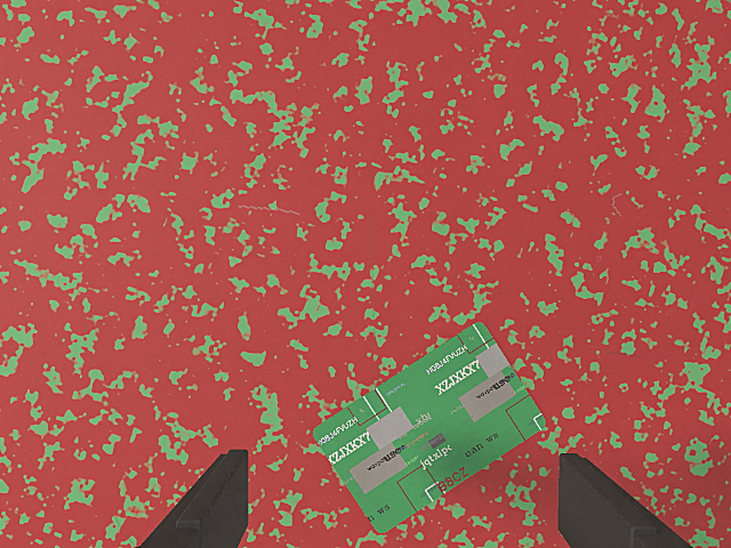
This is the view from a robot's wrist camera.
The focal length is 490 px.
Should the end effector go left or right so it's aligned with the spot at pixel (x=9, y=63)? Left.
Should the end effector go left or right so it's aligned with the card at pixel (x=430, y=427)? Right.
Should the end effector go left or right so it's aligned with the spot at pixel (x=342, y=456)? Left.
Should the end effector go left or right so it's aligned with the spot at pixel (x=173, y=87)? Left.
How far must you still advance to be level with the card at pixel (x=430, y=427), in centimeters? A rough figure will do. 6 centimeters.
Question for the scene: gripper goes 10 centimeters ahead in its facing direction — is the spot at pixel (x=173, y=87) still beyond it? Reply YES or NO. NO.
